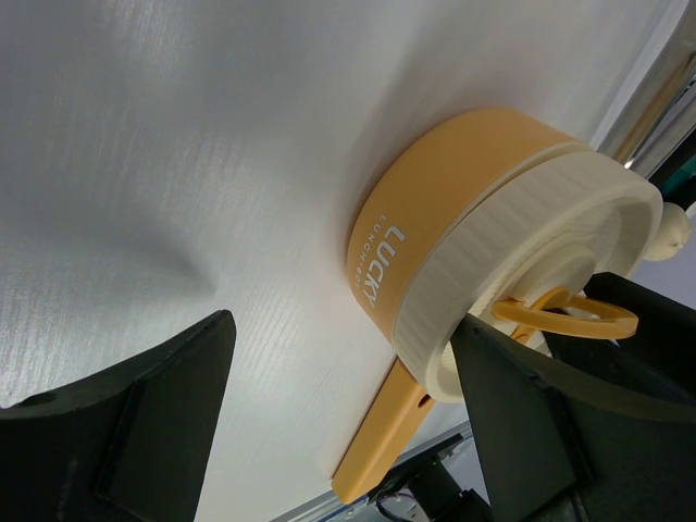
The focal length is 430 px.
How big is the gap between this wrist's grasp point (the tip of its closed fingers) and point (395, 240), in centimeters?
3.4

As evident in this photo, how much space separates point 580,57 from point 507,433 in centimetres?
18.1

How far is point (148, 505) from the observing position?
0.274 feet

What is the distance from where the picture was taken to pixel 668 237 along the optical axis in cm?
39.7

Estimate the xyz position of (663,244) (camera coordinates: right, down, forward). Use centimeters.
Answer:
(30.0, -2.0, 39.9)

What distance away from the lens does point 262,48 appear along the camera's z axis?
4.30 inches

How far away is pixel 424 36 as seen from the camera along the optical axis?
136 mm

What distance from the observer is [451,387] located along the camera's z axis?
178 mm

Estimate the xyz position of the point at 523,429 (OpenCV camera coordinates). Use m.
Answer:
(0.037, 0.035, 0.089)

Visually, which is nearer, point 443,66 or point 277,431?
point 443,66

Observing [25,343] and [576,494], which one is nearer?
[576,494]

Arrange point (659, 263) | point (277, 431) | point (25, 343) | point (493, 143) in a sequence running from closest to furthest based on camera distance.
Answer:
point (25, 343), point (493, 143), point (277, 431), point (659, 263)

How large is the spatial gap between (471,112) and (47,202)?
145mm

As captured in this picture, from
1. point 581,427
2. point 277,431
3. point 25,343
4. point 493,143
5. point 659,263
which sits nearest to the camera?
point 581,427

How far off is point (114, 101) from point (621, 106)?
0.880 feet

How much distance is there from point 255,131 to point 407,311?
0.080m

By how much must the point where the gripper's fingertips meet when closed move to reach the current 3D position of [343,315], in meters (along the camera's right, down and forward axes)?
(-0.001, 0.007, 0.073)

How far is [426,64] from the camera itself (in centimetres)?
14.5

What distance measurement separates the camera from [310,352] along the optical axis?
228 millimetres

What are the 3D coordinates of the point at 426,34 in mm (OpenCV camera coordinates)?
(25, -75, 136)

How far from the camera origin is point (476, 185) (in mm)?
139

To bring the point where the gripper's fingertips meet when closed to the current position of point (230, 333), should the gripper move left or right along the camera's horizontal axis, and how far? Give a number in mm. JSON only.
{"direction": "left", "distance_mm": 38}

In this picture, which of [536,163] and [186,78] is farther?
[536,163]

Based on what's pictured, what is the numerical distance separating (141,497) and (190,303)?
0.080 m

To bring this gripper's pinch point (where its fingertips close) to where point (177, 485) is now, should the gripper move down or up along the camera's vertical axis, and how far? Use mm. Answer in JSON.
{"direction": "down", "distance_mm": 32}

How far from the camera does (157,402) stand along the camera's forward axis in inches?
3.42

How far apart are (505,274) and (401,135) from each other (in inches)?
2.54
